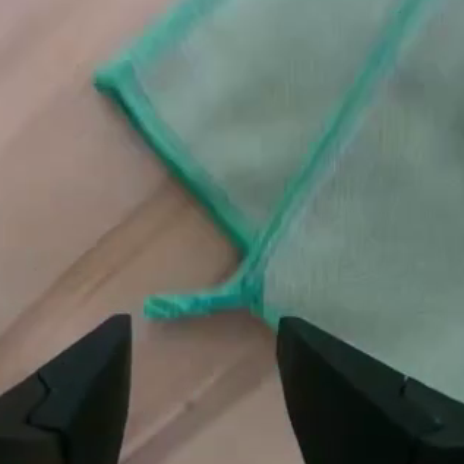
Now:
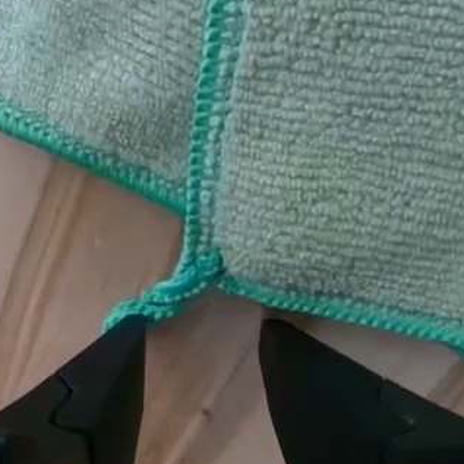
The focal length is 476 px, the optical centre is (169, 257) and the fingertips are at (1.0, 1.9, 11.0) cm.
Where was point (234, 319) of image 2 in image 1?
[241, 338]
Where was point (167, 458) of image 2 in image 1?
[143, 435]
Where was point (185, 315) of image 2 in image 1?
[204, 327]
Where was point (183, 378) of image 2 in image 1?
[177, 375]
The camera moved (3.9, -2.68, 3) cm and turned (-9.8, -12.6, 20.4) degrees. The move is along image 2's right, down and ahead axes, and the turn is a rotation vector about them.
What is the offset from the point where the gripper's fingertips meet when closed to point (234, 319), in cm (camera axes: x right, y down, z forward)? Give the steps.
Match in image 1: (241, 338)
Lens distortion: small
With the camera's turn undone = (241, 338) rotated by (9.8, 12.6, -20.4) degrees = (361, 209)
Parallax in x = 361 − 234 = 127 px
Pixels from centre = 361 − 169 = 192 px
Depth = (focal length × move right − pixels from centre × move ahead) ÷ parallax = (476 × 3.9 − 192 × 3) ÷ 127 = (1856.4 − 576) ÷ 127 = 1280.4 ÷ 127 = 10.1 cm
Right of the camera = (x − centre x) × depth ÷ focal length = (234 − 169) × 10.1 ÷ 476 = 1.4 cm
Down from the camera = (y − centre y) × depth ÷ focal length = (319 − 257) × 10.1 ÷ 476 = 1.3 cm
From the fingertips = (right, down, depth) − fingertips = (1.4, 1.3, 10.1) − (1.0, 1.9, 11.0) = (0.4, -0.6, -0.9) cm
Would closing now pinch that exact spot? yes
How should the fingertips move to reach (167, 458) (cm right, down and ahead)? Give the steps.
Match in image 1: (143, 435)
Lens distortion: small
With the camera's turn undone = (143, 435) rotated by (9.8, 12.6, -20.4) degrees = (294, 331)
Parallax in x = 294 − 167 = 127 px
Pixels from centre = 294 − 169 = 125 px
Depth = (focal length × move right − pixels from centre × move ahead) ÷ parallax = (476 × 3.9 − 125 × 3) ÷ 127 = (1856.4 − 375) ÷ 127 = 1481.4 ÷ 127 = 11.7 cm
Right of the camera = (x − centre x) × depth ÷ focal length = (167 − 169) × 11.7 ÷ 476 = 0.0 cm
Down from the camera = (y − centre y) × depth ÷ focal length = (458 − 257) × 11.7 ÷ 476 = 4.9 cm
From the fingertips = (right, down, depth) − fingertips = (0.0, 4.9, 11.7) − (1.0, 1.9, 11.0) = (-1.0, 3.0, 0.7) cm
Would closing now pinch that exact spot? no
